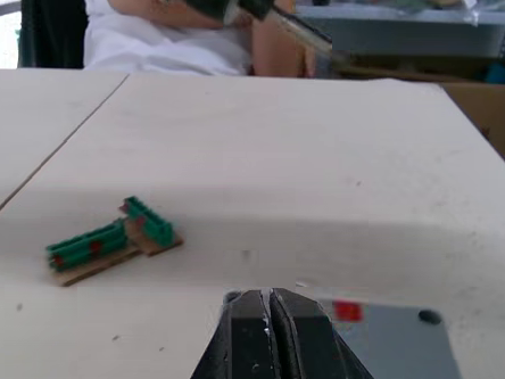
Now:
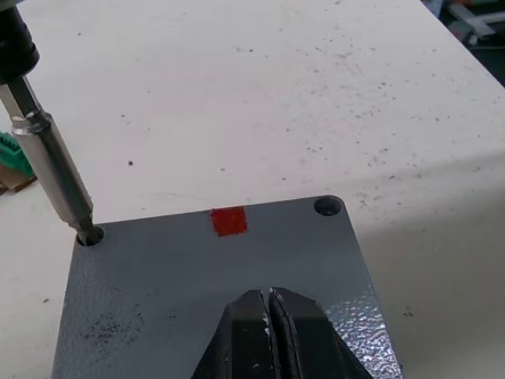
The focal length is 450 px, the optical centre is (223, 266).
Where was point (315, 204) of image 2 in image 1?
[420, 313]
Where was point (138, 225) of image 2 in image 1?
hidden
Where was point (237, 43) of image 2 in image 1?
[346, 176]
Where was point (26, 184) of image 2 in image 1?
[159, 252]
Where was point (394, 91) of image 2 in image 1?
[482, 240]
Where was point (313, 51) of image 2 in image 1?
[411, 194]
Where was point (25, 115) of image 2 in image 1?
moved
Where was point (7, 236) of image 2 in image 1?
[137, 289]
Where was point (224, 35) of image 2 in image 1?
[335, 168]
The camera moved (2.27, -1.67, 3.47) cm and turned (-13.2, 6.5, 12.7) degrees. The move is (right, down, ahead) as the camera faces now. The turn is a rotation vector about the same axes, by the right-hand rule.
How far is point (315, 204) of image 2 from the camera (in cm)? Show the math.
Match in image 1: (420, 313)
Lens distortion: small
With the camera's turn undone = (420, 313) rotated by (13.2, -6.5, -12.7) degrees = (358, 172)
Disparity in x = 358 - 315 = 43 px
Pixels from centre = 358 - 223 = 135 px
Depth = (focal length * move right - pixels from centre * move ahead) / disparity = (450 * 2.27 - 135 * 3.47) / 43 = (1021.5 - 468.45) / 43 = 553.05 / 43 = 12.9 cm
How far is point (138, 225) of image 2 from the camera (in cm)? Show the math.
Match in image 1: hidden, so can't triangulate
Depth by eye ~ 12.8 cm
